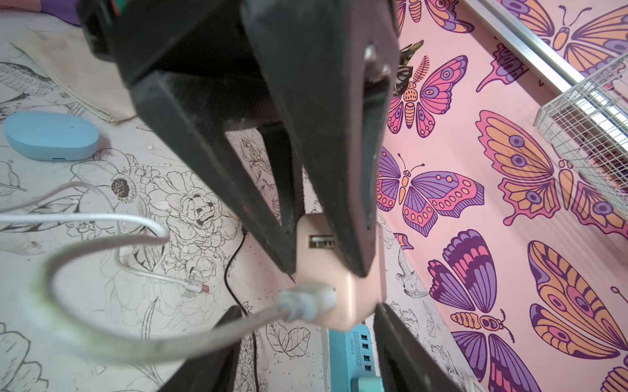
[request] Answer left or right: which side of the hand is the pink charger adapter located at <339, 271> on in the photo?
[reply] Right
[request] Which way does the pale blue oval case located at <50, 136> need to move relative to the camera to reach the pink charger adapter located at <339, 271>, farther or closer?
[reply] Closer
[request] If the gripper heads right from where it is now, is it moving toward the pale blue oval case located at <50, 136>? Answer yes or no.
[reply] No
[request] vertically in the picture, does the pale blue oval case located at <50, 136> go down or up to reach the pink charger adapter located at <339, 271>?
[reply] Down
